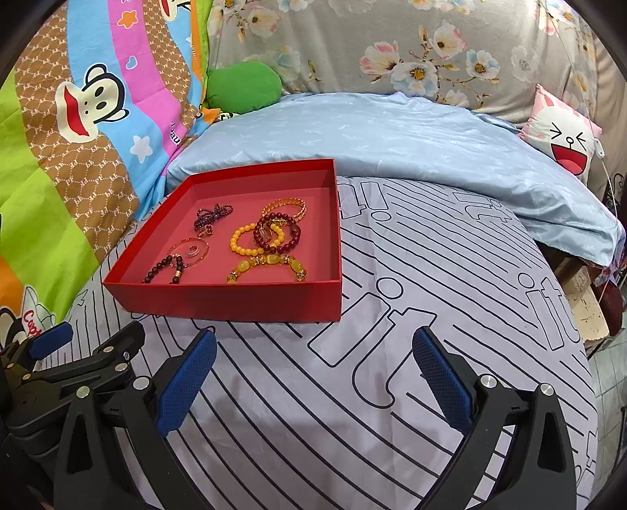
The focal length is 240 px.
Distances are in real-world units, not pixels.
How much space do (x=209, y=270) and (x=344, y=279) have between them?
0.479 feet

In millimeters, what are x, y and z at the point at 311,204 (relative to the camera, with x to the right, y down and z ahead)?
(-4, -82, 328)

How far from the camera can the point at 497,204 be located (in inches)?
12.76

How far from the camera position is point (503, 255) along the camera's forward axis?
0.232 metres

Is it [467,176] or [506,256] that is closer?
[506,256]

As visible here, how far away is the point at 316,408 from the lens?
5.77 inches

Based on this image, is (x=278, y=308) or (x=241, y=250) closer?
(x=278, y=308)

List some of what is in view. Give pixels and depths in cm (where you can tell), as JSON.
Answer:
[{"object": "green cushion", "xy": [243, 88], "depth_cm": 76.3}, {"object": "light blue quilt", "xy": [392, 133], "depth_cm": 46.9}, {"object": "floral cover", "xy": [392, 51]}]

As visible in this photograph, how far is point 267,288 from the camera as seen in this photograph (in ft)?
0.538

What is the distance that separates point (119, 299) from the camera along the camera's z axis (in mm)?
193

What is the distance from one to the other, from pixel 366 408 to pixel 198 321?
0.161m

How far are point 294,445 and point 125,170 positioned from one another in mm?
483

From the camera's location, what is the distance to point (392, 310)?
0.199 metres

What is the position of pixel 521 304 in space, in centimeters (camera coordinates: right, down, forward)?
(21.2, 4.1, 17.9)

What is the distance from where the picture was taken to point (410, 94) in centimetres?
84.6

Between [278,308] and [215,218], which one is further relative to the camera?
[215,218]

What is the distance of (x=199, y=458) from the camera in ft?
0.385

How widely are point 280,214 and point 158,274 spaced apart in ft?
0.552
